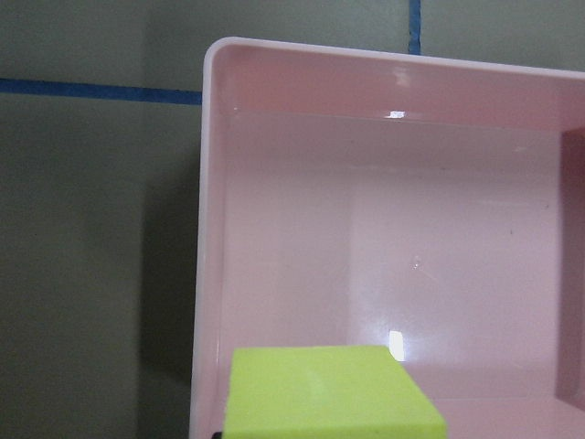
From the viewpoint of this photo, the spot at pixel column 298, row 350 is 16.4 cm away.
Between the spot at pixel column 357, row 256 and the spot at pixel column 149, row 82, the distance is 20.3 cm.
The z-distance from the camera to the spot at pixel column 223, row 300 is 31.7 cm.
